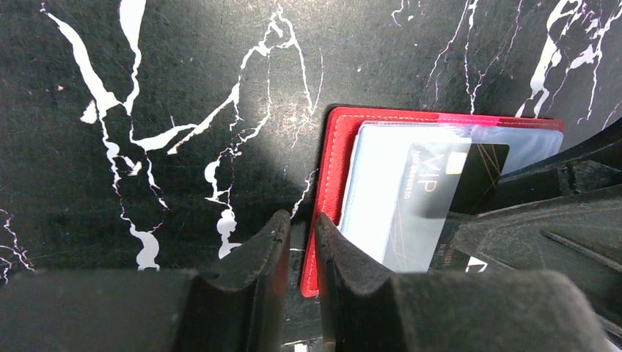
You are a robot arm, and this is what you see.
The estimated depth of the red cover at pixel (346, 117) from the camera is 136 mm.
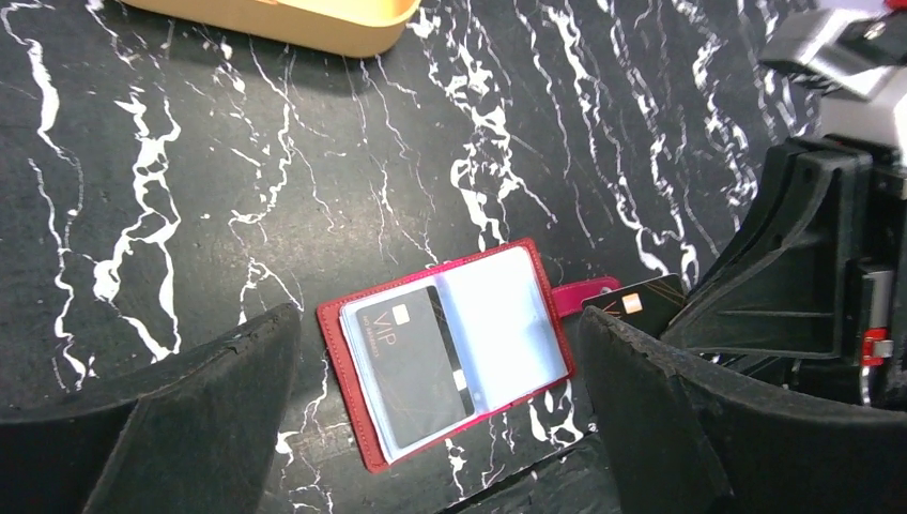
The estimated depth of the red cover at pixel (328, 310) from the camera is 272 mm.
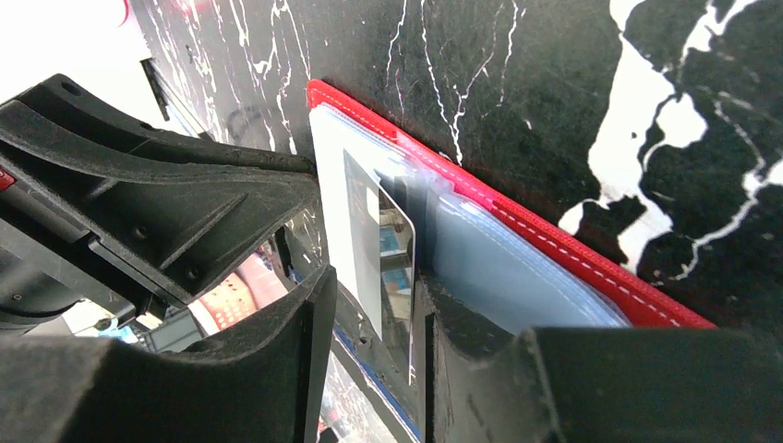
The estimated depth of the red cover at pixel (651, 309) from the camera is 84 mm.
